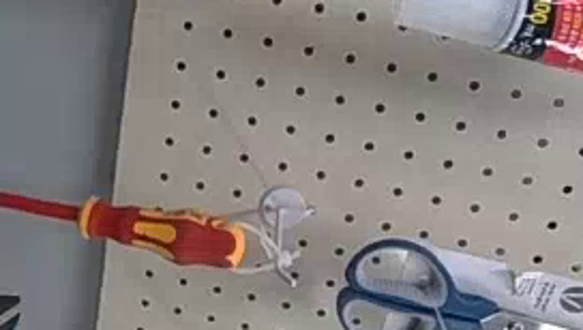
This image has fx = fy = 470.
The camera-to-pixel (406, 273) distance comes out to 28.5 cm.
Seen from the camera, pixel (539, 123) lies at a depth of 33.6 cm.
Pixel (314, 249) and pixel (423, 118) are 12.8 cm apart.
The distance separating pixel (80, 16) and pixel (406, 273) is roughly 29.5 cm.
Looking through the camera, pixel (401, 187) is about 35.1 cm away.
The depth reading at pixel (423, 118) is 33.5 cm.
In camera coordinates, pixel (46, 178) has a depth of 38.2 cm.
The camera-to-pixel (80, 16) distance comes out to 33.7 cm.
